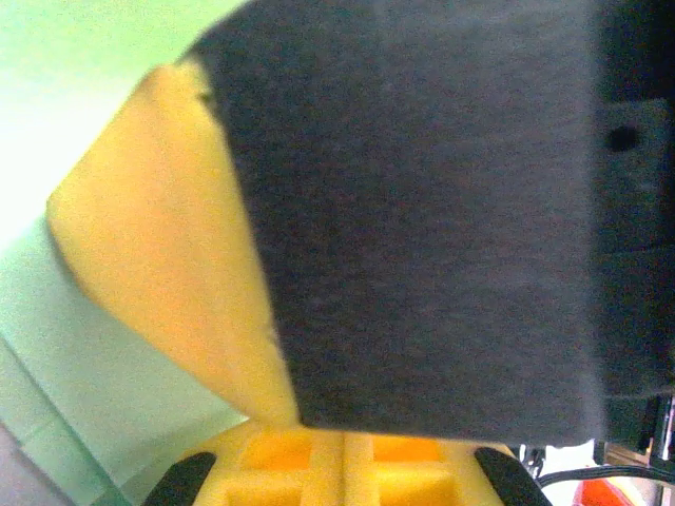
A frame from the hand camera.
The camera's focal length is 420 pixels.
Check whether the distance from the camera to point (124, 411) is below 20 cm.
yes
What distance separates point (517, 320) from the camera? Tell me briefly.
Close to 3.9 cm.
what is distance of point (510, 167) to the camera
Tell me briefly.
3.5 cm.
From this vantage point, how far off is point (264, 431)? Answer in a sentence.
It's 7.1 cm away.
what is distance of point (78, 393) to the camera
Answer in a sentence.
It's about 6.5 cm away.
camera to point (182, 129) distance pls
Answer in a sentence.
The depth is 3.4 cm.
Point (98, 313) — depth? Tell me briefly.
Estimated at 6.6 cm.
